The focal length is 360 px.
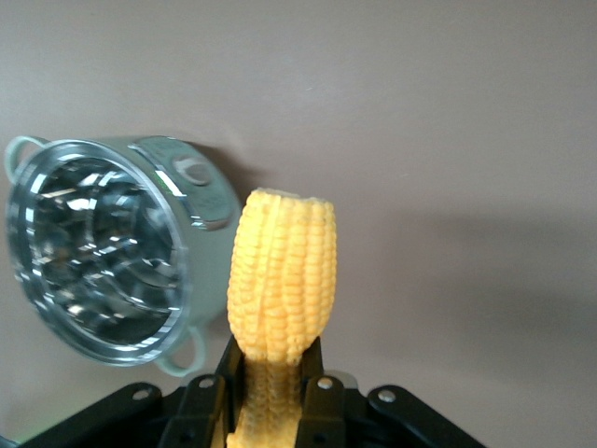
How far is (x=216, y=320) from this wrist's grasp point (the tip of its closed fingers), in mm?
366

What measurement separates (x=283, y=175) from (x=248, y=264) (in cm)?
29.2

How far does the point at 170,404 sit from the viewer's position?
0.372 feet

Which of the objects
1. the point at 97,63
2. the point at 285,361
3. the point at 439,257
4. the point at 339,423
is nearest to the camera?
the point at 339,423

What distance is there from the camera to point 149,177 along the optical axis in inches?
13.00

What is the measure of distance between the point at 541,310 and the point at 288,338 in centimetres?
33.8

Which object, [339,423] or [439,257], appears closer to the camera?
[339,423]

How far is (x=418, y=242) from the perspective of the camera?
387mm

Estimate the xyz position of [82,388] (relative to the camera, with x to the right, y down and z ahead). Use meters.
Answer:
(-0.377, 0.282, 0.618)

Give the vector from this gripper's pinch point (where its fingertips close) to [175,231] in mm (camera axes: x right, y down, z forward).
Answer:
(-105, -55, 170)

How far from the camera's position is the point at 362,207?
0.398 meters

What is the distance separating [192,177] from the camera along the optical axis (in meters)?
0.377

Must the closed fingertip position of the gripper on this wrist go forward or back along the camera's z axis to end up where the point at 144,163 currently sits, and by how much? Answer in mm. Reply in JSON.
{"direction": "forward", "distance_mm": 173}

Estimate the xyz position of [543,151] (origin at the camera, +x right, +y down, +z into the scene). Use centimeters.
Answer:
(22.5, -6.8, 33.2)

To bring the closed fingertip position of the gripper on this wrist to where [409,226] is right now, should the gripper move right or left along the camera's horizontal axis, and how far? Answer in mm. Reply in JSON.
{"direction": "right", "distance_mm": 127}

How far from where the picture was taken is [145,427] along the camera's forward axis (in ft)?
0.339

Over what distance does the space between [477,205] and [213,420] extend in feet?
1.117

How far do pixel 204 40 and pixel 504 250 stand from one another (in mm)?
400

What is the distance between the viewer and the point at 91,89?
0.482m

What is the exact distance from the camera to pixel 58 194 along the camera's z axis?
0.401 metres

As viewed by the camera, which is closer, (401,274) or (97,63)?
(401,274)

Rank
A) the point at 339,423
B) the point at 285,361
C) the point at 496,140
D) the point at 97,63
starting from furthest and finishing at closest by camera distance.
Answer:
the point at 97,63 → the point at 496,140 → the point at 285,361 → the point at 339,423

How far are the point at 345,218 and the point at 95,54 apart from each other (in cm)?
39.0

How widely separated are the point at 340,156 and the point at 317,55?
10.8 cm

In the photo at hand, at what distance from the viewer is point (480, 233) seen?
1.197 ft

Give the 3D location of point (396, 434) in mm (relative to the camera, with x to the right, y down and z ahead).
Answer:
(26, 57, 98)

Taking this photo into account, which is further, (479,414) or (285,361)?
(479,414)
